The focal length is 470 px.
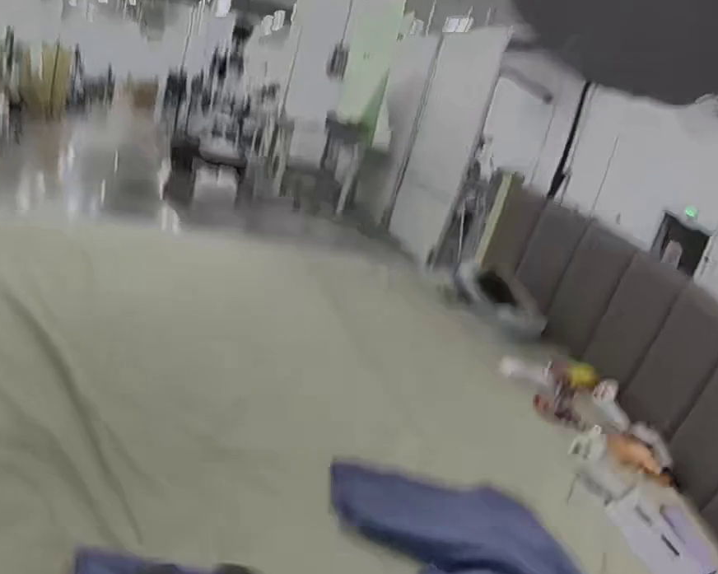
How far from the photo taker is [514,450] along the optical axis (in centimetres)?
67.7

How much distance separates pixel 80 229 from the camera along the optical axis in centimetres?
81.3

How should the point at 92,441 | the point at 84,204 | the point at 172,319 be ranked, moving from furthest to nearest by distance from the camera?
the point at 84,204
the point at 172,319
the point at 92,441

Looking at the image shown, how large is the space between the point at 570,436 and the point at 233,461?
662 millimetres

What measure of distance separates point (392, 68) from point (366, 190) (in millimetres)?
1180

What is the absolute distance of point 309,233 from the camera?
3.329 metres

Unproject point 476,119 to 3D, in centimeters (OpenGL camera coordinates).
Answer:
(82.3, 110.1, -301.3)

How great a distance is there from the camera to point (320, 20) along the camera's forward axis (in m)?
5.647

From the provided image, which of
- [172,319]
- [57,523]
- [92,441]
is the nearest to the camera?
[57,523]

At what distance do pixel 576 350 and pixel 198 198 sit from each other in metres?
2.879

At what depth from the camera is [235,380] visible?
1.799 feet

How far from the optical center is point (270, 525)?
0.369 metres

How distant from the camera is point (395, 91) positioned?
414.6cm

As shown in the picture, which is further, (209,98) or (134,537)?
(209,98)

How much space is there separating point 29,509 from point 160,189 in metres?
3.317

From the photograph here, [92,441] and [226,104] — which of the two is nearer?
[92,441]

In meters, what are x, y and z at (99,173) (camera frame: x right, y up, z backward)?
(-1.936, 0.964, -3.200)

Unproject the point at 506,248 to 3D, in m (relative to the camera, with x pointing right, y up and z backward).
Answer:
(0.452, 0.124, -1.410)

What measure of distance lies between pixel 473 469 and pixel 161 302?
506 mm

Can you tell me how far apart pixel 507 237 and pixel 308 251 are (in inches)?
25.02

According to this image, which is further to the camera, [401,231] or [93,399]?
[401,231]

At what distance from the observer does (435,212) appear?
335.2 centimetres

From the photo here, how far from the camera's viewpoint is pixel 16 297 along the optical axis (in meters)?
0.517
